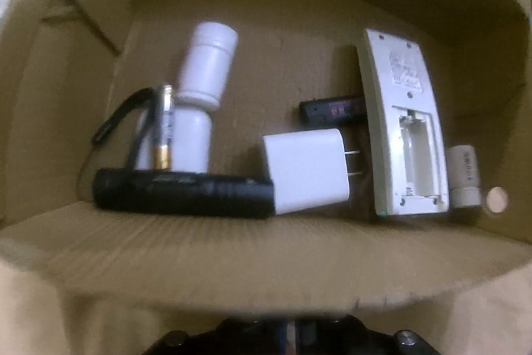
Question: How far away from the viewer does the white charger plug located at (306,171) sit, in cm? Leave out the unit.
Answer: 11.6

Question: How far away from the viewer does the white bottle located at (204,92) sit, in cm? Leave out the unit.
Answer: 10.7

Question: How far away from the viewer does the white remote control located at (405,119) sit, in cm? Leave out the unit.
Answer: 12.5

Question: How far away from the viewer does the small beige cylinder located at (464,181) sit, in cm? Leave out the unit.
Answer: 13.8

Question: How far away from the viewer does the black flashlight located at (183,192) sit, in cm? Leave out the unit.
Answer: 10.0

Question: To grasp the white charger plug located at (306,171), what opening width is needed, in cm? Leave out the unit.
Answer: 3.9

